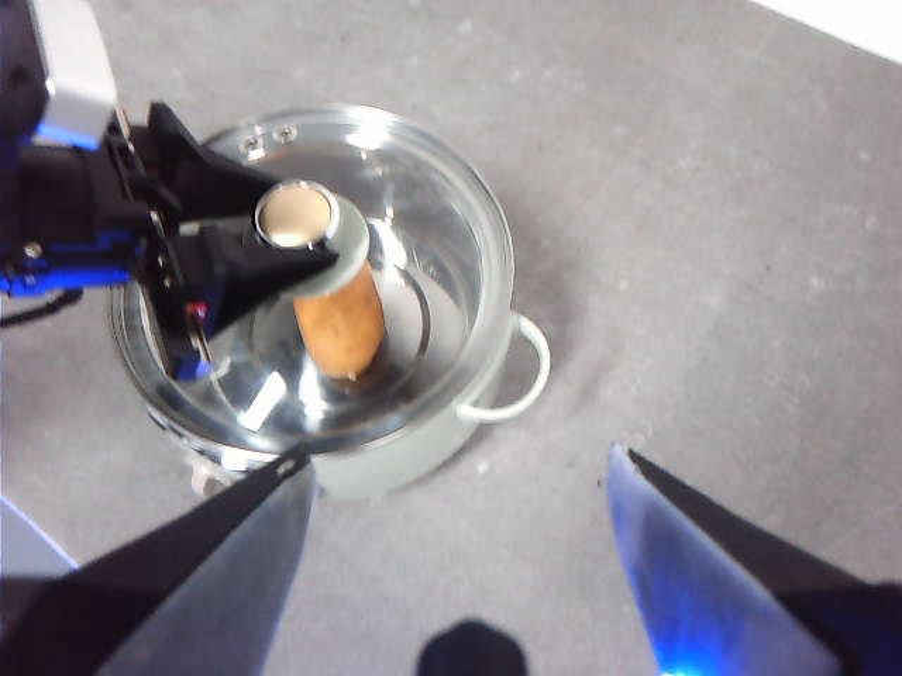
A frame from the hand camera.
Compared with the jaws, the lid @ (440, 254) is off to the left.
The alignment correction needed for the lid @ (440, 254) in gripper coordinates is 14mm to the left and 33mm down.
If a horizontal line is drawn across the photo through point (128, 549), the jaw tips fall above it.
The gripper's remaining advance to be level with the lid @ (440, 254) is 315mm.
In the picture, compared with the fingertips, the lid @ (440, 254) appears higher.
